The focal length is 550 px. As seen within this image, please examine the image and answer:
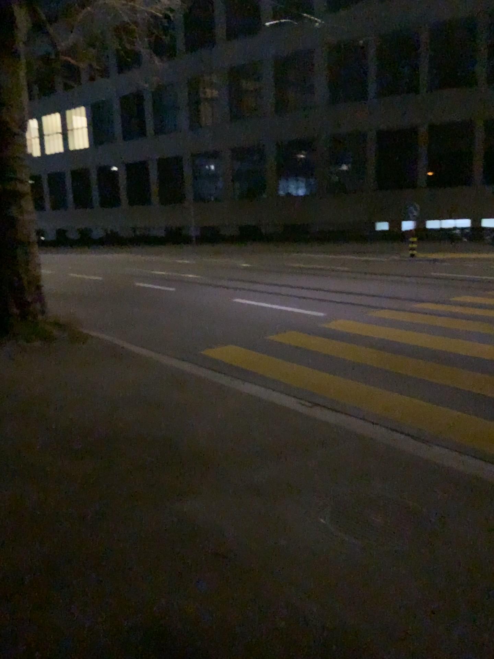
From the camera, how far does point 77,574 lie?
2559 mm

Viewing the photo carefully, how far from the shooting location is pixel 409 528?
291 cm

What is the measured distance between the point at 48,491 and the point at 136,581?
1.14 metres

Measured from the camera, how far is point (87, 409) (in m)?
4.93

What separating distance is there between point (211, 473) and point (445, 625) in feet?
5.84

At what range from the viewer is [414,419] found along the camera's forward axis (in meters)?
4.58

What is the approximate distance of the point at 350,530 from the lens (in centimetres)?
289

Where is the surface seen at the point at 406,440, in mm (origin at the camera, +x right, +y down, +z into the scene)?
(1220, 896, 4195)

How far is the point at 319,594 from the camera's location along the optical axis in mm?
2359

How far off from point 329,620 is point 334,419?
257cm

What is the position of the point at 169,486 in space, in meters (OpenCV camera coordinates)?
(-0.47, 1.02, 3.43)

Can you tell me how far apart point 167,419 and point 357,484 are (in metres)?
1.87

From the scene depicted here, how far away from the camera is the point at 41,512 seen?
3115 mm

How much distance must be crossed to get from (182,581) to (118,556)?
0.40 m

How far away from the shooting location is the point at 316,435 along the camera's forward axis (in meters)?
4.34

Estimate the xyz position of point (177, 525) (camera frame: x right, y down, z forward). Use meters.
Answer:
(-0.37, 1.08, 2.95)

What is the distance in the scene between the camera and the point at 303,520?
9.82 feet
